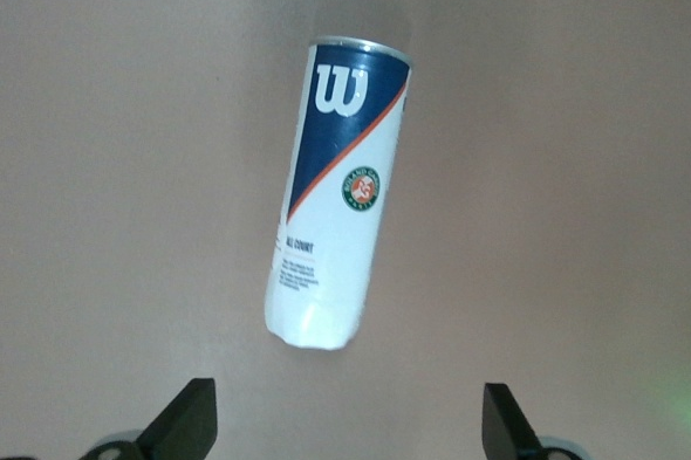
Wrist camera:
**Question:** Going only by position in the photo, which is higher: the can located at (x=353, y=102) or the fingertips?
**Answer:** the can located at (x=353, y=102)

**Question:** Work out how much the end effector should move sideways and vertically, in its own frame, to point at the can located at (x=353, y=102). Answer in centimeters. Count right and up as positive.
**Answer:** -0.6, 13.7

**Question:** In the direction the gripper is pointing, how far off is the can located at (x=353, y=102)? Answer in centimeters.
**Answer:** 14.1

